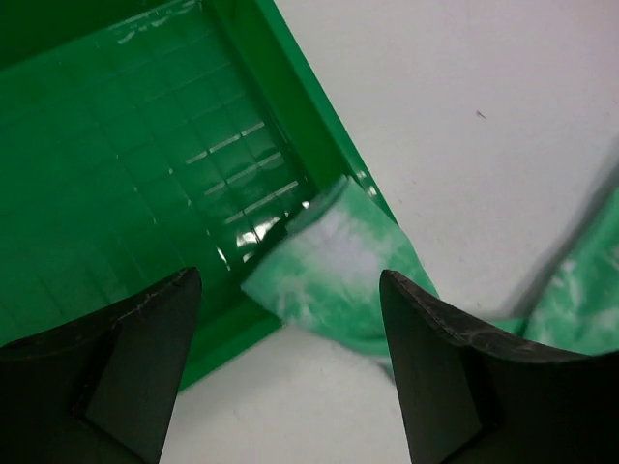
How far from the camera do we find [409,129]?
1.027 feet

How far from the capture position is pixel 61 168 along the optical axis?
9.95 inches

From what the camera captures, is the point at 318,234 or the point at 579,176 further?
the point at 579,176

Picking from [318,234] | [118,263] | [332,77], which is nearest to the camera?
[318,234]

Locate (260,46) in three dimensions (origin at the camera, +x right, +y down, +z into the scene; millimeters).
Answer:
(-28, -127, 254)

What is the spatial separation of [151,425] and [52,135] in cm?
22.7

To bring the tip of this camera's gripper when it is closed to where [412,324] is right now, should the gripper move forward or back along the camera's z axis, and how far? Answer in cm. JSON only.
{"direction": "back", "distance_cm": 4.4}

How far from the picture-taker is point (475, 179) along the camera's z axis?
1.064 ft

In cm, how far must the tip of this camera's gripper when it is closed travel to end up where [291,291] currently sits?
6.0

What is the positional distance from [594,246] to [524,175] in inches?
3.36

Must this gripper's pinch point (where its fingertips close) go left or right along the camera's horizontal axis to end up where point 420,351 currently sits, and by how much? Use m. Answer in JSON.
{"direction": "right", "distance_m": 0.036}

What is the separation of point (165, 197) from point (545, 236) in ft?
1.061

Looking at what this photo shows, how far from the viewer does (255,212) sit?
28.2 centimetres

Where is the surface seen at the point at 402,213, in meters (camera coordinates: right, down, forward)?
(0.082, -0.018, 0.309)

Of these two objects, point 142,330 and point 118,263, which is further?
point 118,263

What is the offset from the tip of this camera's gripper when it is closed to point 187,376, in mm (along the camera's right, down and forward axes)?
(-62, 66, 72)

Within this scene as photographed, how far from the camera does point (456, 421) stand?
2.96 inches

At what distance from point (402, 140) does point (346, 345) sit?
0.177 meters

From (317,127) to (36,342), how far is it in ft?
0.661

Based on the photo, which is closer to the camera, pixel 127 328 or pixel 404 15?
pixel 127 328

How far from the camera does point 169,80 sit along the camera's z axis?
270mm

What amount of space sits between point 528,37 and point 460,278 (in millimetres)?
230

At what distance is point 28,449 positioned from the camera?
0.211ft

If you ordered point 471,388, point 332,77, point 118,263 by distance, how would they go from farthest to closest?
point 332,77 → point 118,263 → point 471,388

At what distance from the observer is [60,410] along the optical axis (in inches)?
2.65

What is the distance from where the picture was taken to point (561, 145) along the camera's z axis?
13.57 inches

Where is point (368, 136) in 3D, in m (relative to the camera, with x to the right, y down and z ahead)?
(0.053, -0.080, 0.305)
